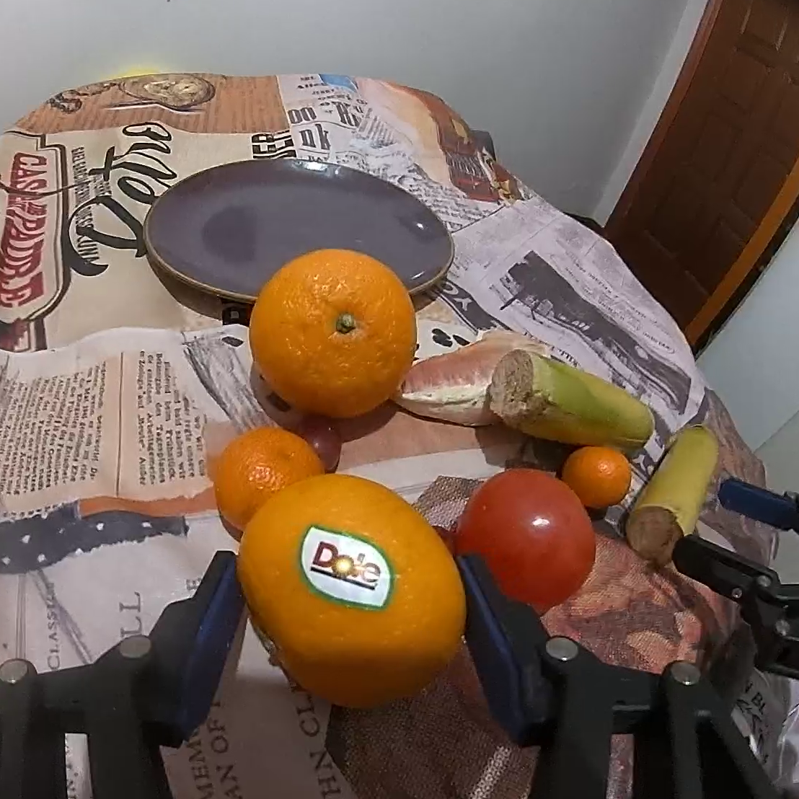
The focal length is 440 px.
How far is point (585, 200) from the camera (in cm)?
177.8
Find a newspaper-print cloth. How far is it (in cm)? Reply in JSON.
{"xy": [11, 411], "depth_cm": 15.7}
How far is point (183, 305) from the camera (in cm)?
21.2
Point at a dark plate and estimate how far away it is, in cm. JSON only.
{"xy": [231, 222], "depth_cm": 25.6}
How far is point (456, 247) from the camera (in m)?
0.298
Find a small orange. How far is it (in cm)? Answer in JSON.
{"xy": [263, 460], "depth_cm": 13.6}
